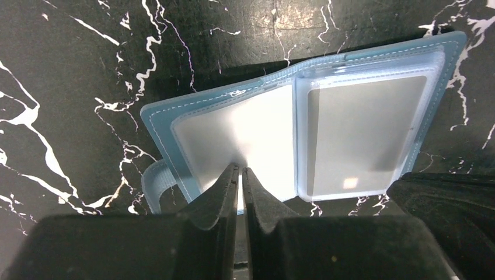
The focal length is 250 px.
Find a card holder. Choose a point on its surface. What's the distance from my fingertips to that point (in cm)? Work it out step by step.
Where the fingertips would meet: pixel (238, 172), depth ≈ 14.9 cm
Card holder: pixel (322, 123), depth ≈ 12.9 cm
Forward = object depth - fingertip depth = 12.9 - 14.9 = -2.0 cm
Right of the fingertips ≈ 4.3 cm
Down from the fingertips ≈ -2.7 cm
Straight-line distance = √(forward² + right² + down²) = √((-2.0)² + 4.3² + (-2.7)²) = 5.5 cm
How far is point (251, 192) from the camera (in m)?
0.10
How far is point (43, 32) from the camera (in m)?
0.10
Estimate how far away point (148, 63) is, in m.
0.11
